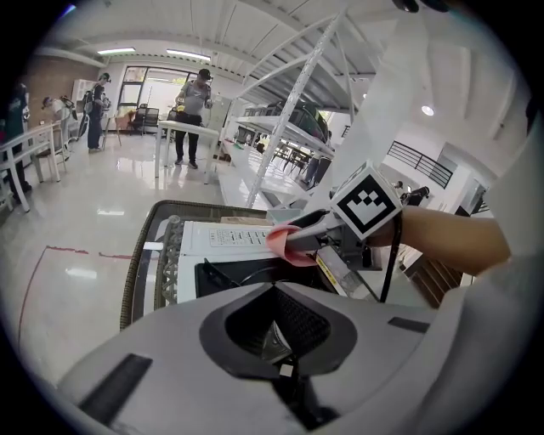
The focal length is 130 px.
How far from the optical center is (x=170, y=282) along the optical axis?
18.1 cm

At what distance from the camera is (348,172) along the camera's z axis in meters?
0.73

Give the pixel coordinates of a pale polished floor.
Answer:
(77, 221)

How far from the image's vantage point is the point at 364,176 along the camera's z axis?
4.73 inches

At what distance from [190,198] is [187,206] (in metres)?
1.35

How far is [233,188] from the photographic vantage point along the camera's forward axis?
1749 millimetres

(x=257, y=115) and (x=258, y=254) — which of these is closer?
(x=258, y=254)

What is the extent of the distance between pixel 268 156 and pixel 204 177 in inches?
69.46

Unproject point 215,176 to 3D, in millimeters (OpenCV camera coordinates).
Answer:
(-1046, -778, 2166)

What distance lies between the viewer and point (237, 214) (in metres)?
0.42

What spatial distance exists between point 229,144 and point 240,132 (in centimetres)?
57.6

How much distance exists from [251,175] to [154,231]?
81.3cm

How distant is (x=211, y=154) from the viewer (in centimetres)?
168.9

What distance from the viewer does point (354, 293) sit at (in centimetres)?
33.7

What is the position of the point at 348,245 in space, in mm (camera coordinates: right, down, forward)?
(107, 37, 162)

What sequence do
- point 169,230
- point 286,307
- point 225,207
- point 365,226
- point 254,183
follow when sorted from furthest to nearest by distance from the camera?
point 254,183
point 225,207
point 169,230
point 365,226
point 286,307

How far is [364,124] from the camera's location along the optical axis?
0.60 meters

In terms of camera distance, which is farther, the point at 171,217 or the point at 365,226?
the point at 171,217
